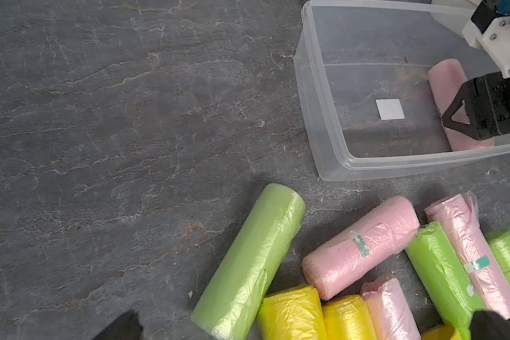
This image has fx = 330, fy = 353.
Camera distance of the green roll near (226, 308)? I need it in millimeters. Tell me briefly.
287 millimetres, roughly.
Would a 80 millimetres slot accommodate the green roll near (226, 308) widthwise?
Yes
